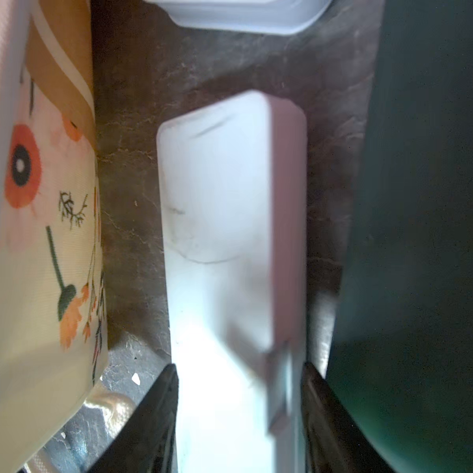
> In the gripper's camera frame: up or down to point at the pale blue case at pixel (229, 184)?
The answer is up.
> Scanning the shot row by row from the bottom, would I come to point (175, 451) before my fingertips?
Yes.
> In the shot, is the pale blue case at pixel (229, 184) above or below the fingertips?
In the shot, the pale blue case at pixel (229, 184) is above the fingertips.
